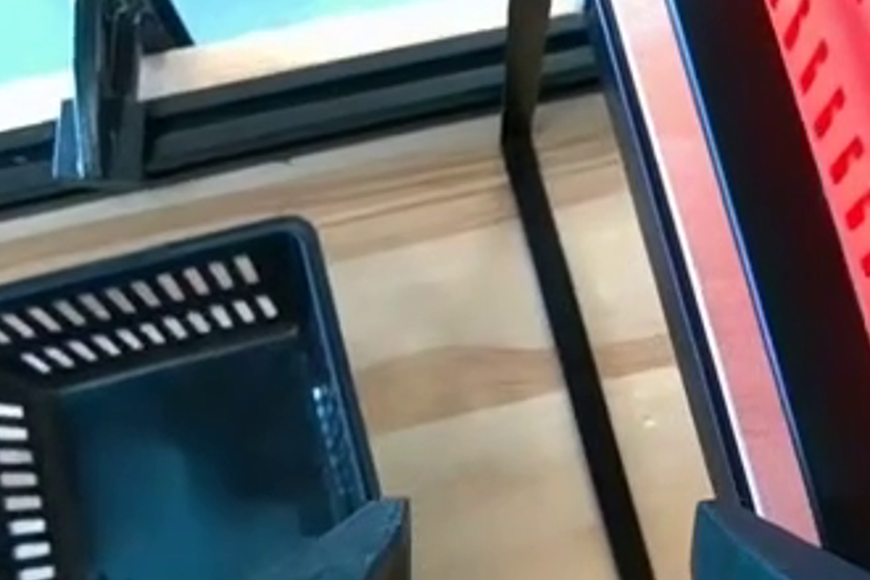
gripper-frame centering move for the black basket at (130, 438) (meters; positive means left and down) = +0.122, +0.047
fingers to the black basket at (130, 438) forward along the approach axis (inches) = 5.7
